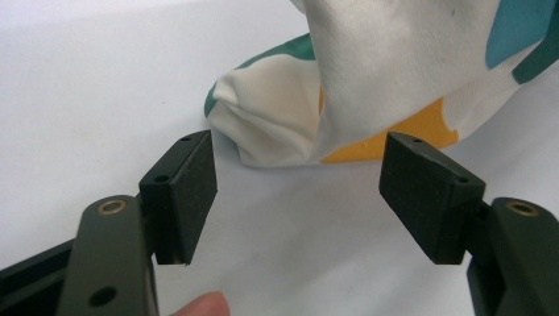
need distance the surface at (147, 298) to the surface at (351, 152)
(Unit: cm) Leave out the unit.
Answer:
15.8
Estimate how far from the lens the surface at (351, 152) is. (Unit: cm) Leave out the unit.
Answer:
18.8
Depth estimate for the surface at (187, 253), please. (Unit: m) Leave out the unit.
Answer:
0.081
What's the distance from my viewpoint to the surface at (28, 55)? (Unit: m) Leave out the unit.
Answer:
0.229
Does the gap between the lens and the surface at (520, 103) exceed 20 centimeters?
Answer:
Yes
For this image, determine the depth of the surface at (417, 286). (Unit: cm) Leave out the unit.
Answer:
16.9
